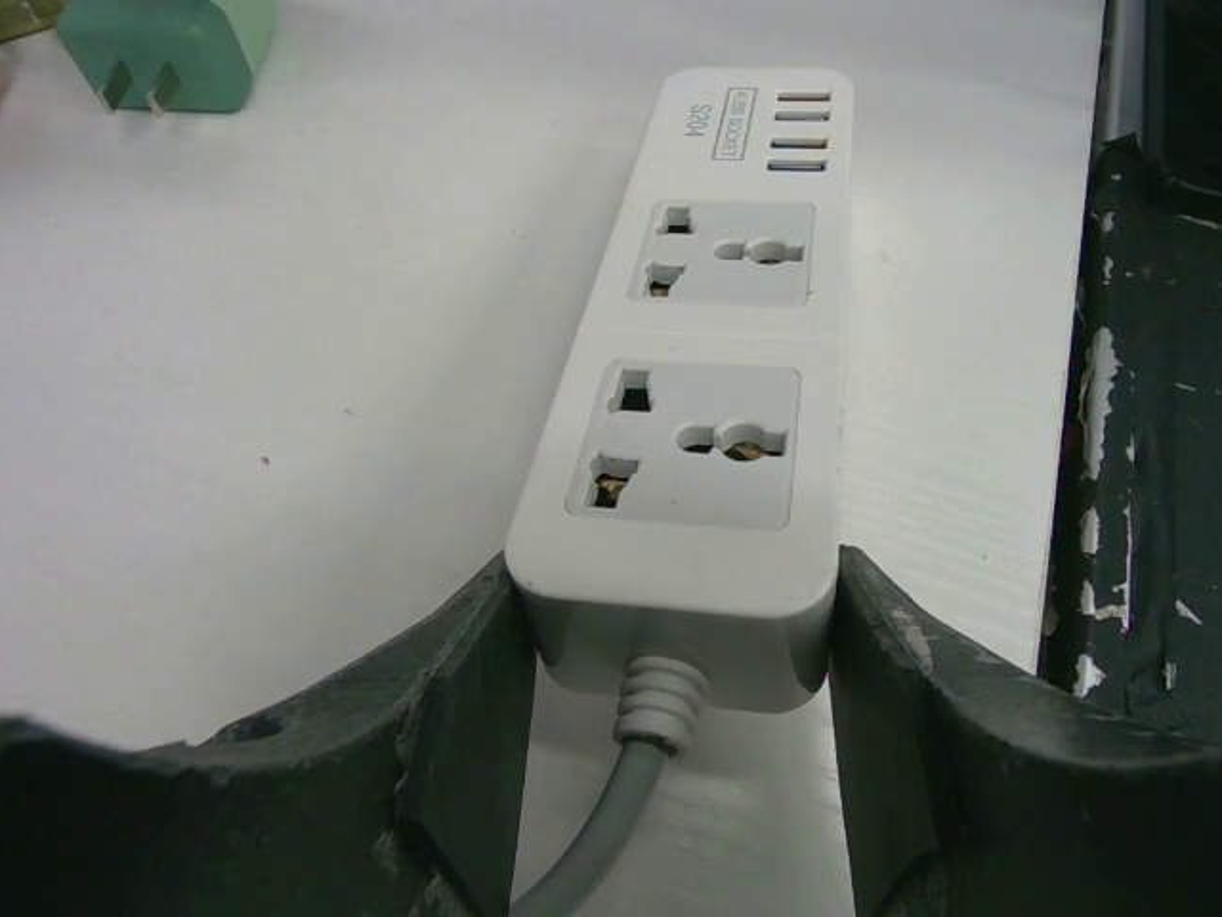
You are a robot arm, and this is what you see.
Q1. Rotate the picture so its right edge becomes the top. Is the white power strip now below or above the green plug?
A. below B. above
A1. B

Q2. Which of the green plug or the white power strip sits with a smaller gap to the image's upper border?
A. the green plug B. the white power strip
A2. A

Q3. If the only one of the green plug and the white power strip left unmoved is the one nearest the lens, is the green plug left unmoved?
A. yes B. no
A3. B

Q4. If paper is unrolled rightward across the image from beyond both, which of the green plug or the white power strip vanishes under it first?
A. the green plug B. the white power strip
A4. A

